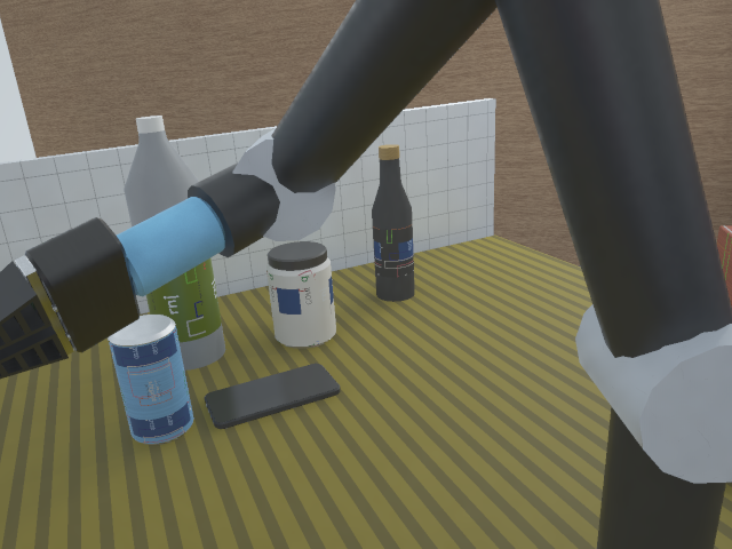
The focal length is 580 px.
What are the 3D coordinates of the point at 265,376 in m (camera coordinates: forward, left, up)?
(0.689, 0.120, -0.123)

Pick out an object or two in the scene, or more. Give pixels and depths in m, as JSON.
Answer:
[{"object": "bottle", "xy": [392, 231], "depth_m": 0.855}, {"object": "jar", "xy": [301, 294], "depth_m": 0.734}, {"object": "phone", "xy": [270, 395], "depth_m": 0.650}, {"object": "can", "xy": [152, 380], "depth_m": 0.558}]

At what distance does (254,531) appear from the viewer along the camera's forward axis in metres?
0.474

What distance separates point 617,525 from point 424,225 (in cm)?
82.9

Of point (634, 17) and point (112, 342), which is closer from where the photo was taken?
point (634, 17)

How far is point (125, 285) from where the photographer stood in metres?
0.343

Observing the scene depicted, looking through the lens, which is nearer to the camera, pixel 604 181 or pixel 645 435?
pixel 604 181

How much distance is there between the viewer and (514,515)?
1.580ft

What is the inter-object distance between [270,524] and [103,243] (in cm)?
28.8

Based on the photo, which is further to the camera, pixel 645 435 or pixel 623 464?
pixel 623 464

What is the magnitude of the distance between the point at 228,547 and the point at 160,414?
16.8 centimetres

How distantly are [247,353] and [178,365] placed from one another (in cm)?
18.5

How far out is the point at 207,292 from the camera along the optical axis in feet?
2.358

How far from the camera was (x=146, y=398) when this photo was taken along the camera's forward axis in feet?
1.845

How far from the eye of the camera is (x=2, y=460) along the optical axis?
22.57 inches

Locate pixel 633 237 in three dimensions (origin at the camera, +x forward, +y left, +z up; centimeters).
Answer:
(24.8, -10.9, 1.5)

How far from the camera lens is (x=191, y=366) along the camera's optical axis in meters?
0.729

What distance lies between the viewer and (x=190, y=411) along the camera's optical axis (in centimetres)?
60.7
